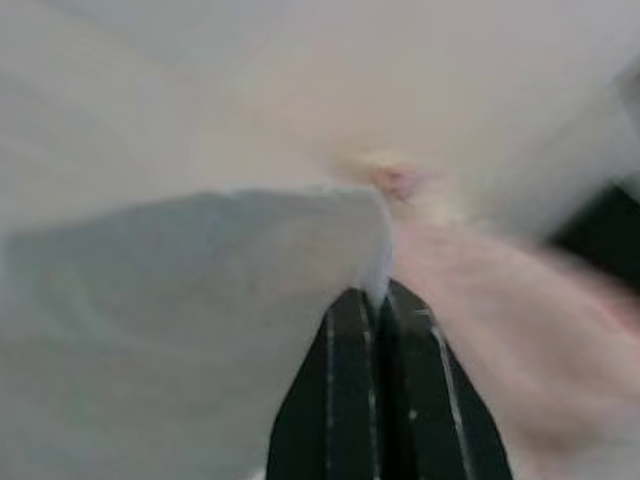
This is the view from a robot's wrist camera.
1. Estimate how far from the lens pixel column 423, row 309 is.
9.2 centimeters.
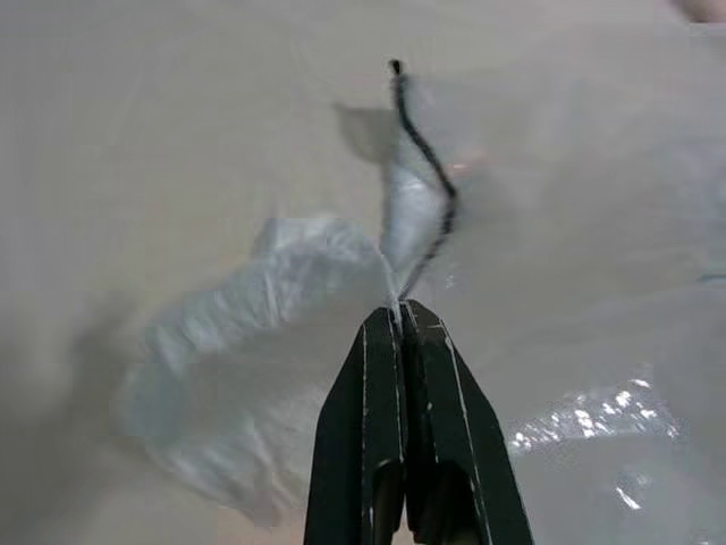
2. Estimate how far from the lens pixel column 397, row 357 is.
8.3 centimeters.
